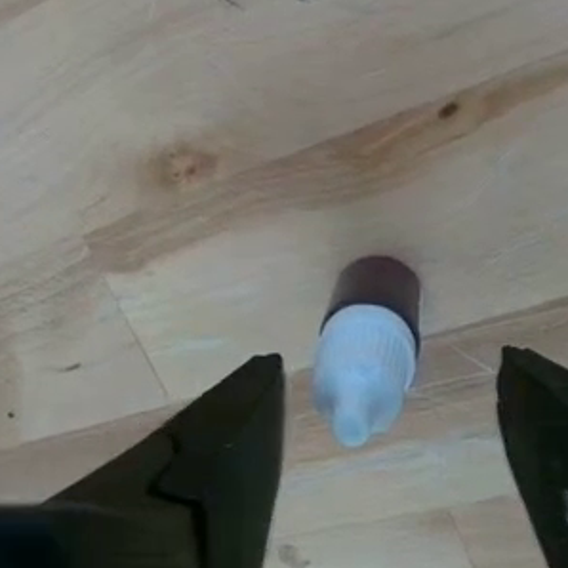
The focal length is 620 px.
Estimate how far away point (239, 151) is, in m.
0.131
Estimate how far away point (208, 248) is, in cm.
14.1
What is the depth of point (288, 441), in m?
0.156
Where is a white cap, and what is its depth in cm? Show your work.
Position in the image: (368, 344)
Edge pixels: (316, 370), (410, 381)
Apparent size = √((410 − 316)² + (381 − 370)²) = 95 px
Real size ≈ 1.5 cm
Distance from the camera = focal length × real size / apparent size = 620 × 1.5 / 95 = 9.8 cm
